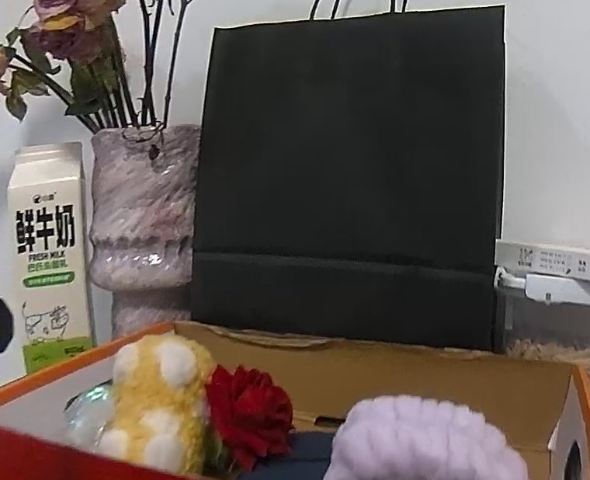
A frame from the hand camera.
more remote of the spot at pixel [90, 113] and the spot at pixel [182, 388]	the spot at pixel [90, 113]
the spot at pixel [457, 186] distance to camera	396 mm
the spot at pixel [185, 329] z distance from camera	468 mm
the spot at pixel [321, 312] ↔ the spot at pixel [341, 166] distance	114 mm
